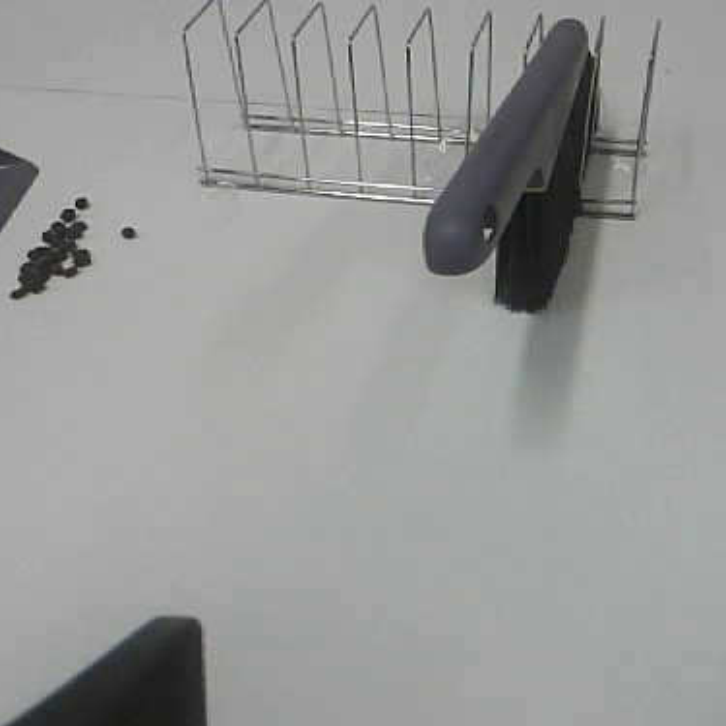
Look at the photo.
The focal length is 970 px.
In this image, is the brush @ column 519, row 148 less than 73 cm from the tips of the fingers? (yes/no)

Yes

